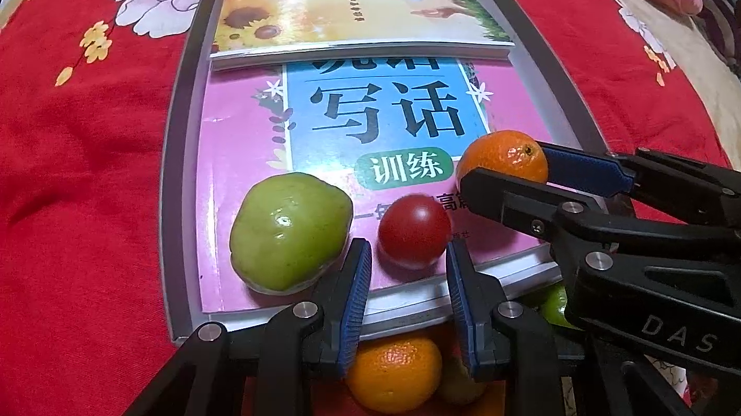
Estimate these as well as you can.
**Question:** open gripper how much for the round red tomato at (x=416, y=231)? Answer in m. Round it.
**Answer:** Around 0.03 m across.

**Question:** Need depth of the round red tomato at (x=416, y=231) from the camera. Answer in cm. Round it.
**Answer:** 12 cm or so.

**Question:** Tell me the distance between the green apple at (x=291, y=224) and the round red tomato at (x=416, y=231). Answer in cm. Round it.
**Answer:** They're about 4 cm apart.

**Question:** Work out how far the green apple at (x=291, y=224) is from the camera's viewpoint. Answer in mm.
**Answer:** 99 mm.

